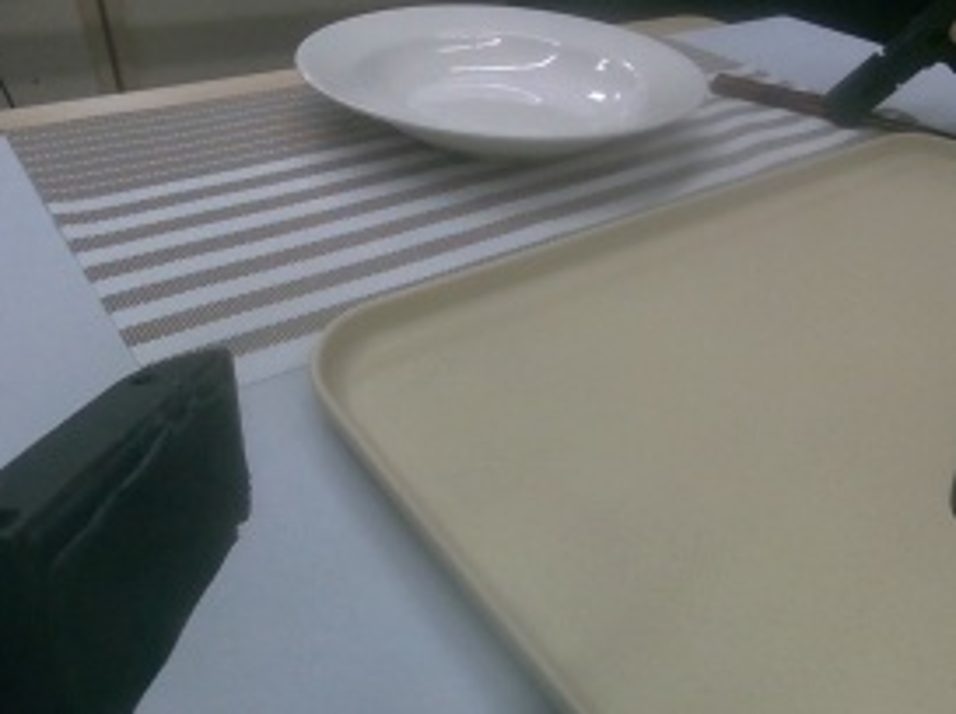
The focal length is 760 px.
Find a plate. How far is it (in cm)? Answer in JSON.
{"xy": [502, 82], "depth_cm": 44.9}
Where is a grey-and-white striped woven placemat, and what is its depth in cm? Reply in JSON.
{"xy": [250, 208], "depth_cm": 31.8}
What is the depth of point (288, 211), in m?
0.32
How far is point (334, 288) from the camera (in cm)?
27.4
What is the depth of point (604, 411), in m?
0.23
